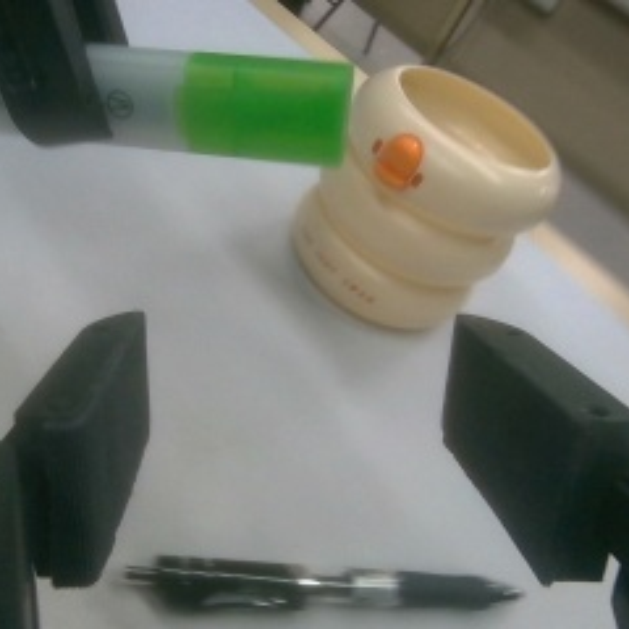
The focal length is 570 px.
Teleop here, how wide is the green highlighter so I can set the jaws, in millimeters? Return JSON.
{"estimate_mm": 22}
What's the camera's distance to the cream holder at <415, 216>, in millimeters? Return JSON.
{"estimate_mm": 244}
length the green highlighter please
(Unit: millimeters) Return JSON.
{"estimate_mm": 61}
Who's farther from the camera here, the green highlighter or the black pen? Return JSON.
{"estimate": "black pen"}
